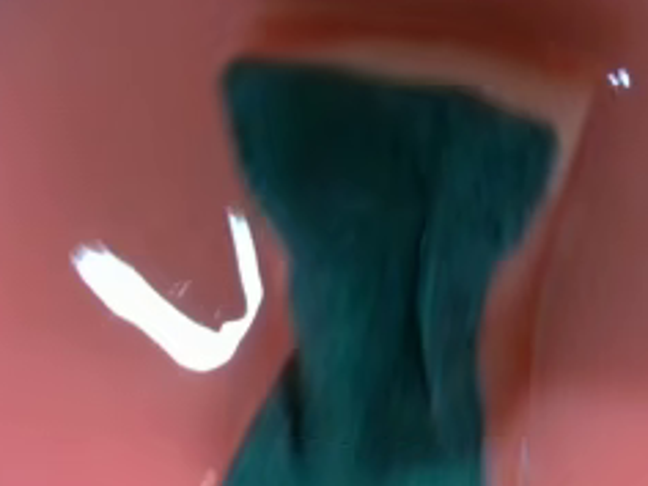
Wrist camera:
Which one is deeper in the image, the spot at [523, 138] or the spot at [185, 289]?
The spot at [185, 289].
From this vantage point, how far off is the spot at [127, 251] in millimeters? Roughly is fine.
166 mm.
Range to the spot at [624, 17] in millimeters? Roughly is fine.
131 mm.
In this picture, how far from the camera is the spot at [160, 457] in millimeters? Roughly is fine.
181 mm.
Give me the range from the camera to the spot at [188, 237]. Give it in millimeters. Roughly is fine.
162 mm.
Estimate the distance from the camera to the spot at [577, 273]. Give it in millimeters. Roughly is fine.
148 mm.
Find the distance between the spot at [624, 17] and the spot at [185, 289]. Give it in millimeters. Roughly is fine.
89 mm.
